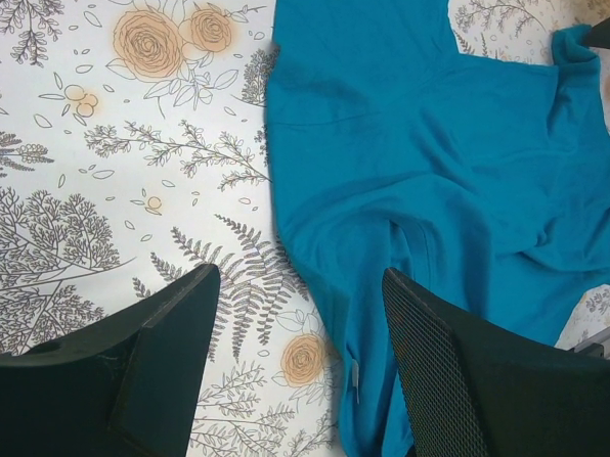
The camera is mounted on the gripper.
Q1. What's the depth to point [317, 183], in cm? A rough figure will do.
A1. 30

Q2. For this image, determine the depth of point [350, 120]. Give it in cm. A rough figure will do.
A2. 31

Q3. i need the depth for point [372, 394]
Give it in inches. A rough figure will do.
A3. 13

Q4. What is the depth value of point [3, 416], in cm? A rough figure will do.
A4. 5

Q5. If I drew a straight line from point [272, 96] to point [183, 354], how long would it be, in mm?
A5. 205

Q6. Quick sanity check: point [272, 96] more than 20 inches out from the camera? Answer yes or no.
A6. no

